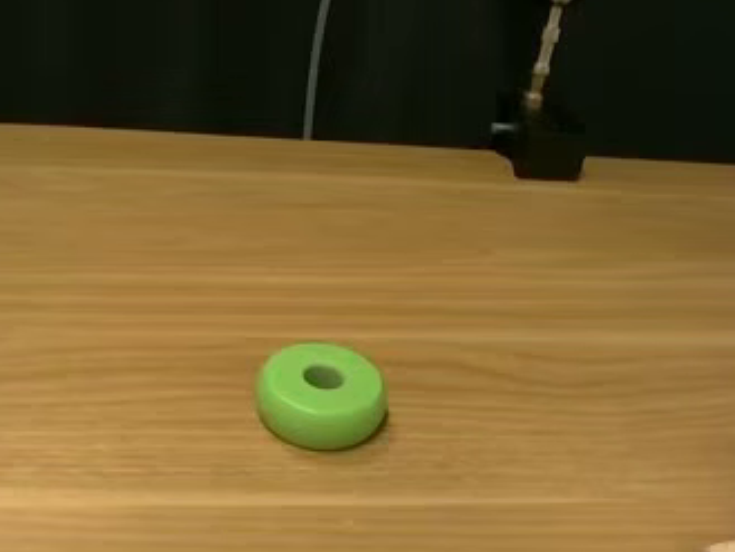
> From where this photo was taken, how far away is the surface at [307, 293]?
44.2 centimetres
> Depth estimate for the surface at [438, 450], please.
35.3 centimetres
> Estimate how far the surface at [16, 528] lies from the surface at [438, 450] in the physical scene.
16.4 centimetres
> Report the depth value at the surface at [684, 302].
49.6 centimetres
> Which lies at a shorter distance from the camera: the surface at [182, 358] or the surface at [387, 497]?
the surface at [387, 497]
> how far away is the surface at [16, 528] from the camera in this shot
27.9 centimetres
